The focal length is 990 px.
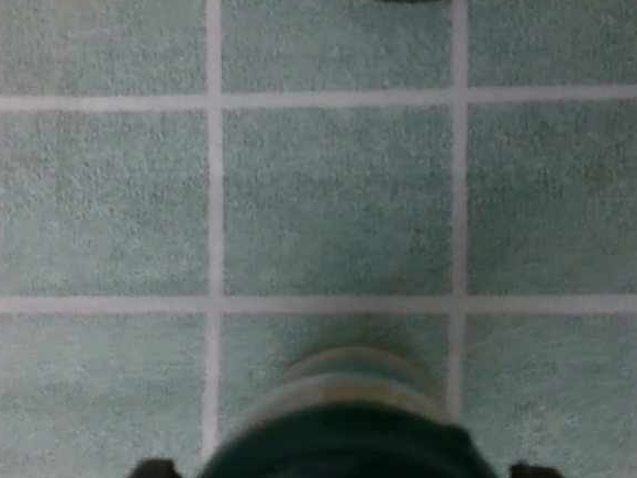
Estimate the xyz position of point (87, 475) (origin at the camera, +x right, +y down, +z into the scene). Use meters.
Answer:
(-0.046, 0.048, 0.198)

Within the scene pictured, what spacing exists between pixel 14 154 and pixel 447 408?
0.101 meters

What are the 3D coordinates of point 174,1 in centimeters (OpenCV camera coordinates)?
(-2.9, -4.8, 20.3)

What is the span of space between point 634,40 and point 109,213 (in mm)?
109

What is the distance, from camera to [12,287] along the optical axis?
0.201m

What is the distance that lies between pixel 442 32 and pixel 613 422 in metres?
0.083

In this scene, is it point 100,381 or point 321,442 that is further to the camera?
point 100,381

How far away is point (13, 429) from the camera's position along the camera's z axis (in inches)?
7.85

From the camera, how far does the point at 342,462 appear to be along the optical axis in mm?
87

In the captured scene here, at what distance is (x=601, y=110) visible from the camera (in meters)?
0.194

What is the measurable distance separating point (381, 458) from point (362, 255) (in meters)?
0.110

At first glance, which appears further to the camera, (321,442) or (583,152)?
(583,152)

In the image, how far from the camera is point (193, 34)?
20.2cm

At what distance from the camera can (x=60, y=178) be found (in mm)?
202

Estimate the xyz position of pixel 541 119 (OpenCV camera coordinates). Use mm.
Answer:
(44, -23, 195)

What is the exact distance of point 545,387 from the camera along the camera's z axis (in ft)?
0.627

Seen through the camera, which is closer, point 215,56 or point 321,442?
point 321,442

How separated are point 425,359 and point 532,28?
6.8 centimetres

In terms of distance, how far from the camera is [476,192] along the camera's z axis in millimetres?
195

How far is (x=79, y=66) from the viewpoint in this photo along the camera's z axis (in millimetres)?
204

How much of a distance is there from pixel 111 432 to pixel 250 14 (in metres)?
0.088
